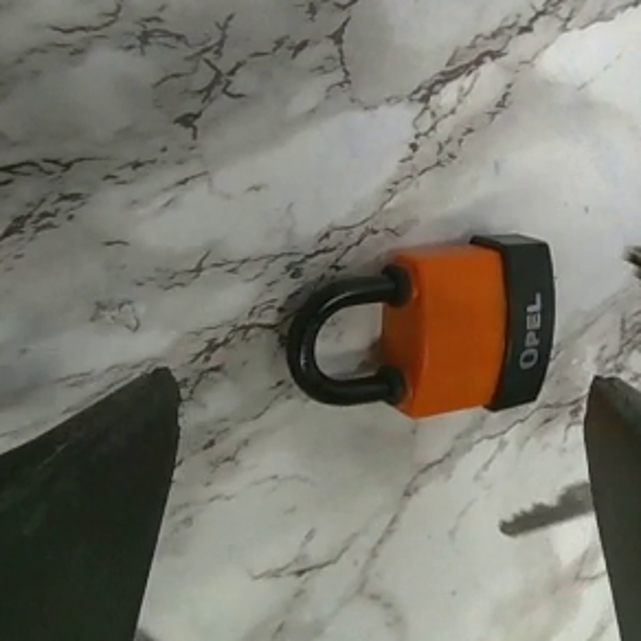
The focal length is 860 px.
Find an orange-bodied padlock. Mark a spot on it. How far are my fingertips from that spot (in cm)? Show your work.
Where the fingertips would meet: at (381, 400), depth ≈ 14.9 cm
Orange-bodied padlock: at (468, 308), depth ≈ 21.5 cm
Forward = object depth − fingertip depth = 21.5 − 14.9 = 6.6 cm
Right of the fingertips ≈ 1.9 cm
Down from the fingertips ≈ -1.5 cm
Distance = √(forward² + right² + down²) = √(6.6² + 1.9² + (-1.5)²) = 7.0 cm
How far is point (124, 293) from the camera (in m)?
0.180
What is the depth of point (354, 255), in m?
0.216
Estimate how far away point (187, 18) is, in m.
0.176
